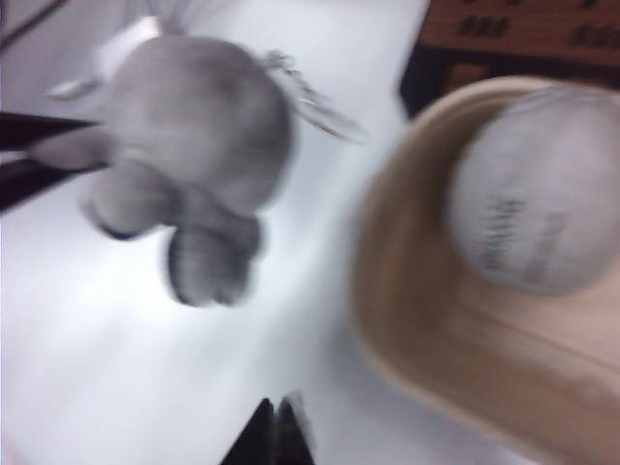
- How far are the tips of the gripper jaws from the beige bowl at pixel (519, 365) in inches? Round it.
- 5 inches.
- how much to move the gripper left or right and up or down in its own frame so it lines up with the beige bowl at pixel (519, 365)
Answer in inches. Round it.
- Right: 4 inches, down: 2 inches.
